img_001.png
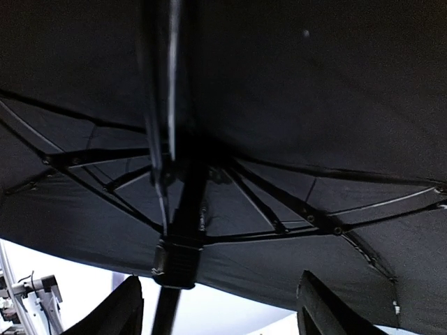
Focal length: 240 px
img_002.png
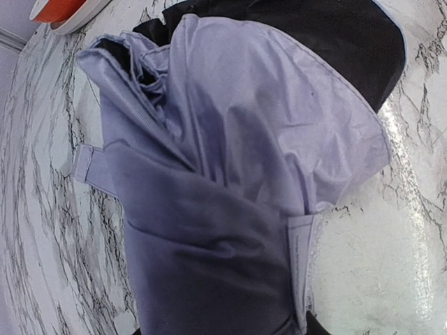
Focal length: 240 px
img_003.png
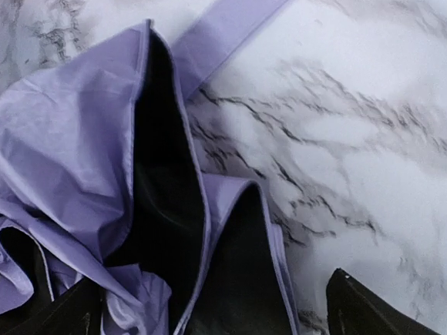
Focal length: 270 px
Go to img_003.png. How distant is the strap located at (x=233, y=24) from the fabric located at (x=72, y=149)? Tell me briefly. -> Around 0.091 m.
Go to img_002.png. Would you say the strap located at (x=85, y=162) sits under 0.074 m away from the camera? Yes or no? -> no
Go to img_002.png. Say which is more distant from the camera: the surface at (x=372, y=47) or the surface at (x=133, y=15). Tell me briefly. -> Looks like the surface at (x=133, y=15).
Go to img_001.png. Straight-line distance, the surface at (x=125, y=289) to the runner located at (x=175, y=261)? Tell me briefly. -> 0.024 m or so.
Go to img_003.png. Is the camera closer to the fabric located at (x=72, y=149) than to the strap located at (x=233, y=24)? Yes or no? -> yes
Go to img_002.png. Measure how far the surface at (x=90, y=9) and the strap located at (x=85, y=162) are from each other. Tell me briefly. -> Looks like 0.188 m.
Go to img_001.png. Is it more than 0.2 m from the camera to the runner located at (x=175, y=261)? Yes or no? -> no
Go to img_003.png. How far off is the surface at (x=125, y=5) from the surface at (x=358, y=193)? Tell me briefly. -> Close to 0.163 m.
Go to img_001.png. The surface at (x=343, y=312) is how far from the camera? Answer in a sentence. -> I'd estimate 0.059 m.
